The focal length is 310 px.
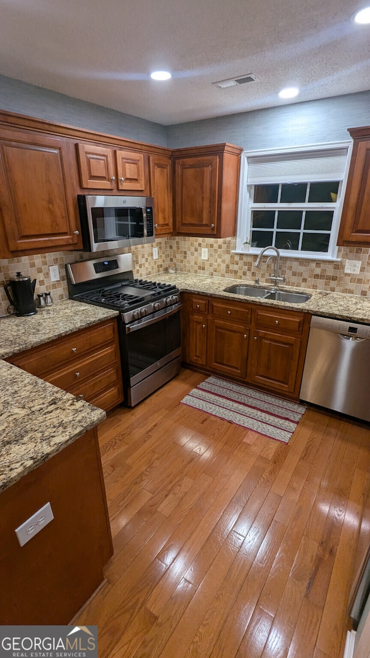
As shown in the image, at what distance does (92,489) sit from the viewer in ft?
4.17

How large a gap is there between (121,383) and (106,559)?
1.36m

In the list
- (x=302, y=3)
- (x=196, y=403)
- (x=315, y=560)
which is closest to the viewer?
(x=302, y=3)

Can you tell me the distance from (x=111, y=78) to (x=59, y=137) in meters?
0.52

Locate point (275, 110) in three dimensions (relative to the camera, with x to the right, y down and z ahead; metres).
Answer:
(0.81, -1.96, 2.80)

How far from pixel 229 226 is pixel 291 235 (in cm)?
62

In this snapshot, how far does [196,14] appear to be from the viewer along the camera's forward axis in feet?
4.64

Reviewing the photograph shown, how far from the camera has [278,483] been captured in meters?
2.02

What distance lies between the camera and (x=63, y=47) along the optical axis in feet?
5.51

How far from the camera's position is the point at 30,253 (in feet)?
6.95

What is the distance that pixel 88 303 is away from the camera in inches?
103

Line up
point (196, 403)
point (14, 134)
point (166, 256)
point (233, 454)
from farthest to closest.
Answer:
point (166, 256)
point (196, 403)
point (233, 454)
point (14, 134)

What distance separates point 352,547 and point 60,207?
2.73m

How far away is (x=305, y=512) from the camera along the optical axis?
1.83m

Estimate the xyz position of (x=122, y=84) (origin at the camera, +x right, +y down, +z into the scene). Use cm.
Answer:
(-44, -171, 218)

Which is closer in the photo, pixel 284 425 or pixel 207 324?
pixel 284 425

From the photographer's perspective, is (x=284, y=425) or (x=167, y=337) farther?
(x=167, y=337)

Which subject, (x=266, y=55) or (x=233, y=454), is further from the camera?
(x=233, y=454)

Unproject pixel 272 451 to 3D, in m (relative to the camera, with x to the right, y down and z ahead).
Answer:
(0.64, 0.90, 2.29)

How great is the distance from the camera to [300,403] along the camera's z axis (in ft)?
9.28

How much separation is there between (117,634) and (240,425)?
5.03ft

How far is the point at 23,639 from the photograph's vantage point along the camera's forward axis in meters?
1.08

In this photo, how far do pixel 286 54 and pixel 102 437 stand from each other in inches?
109
